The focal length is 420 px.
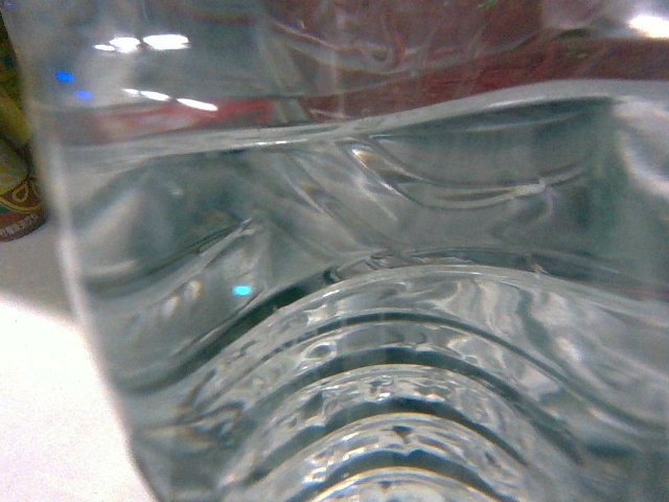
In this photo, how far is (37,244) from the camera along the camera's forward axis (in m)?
0.291

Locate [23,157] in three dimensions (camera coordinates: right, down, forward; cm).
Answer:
(-21.8, -7.0, 28.7)

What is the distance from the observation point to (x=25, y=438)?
190 mm

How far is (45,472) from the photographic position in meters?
0.180

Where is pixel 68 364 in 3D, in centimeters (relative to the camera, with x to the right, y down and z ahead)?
(-14.2, 5.4, 21.7)

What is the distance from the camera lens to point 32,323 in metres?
0.238

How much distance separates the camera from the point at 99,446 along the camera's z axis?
18.6cm

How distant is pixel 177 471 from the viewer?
6.29 inches

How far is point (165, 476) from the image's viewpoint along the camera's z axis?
15.9 cm

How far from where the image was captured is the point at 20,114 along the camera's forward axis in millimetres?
293

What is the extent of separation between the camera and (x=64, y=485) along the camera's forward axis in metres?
0.175
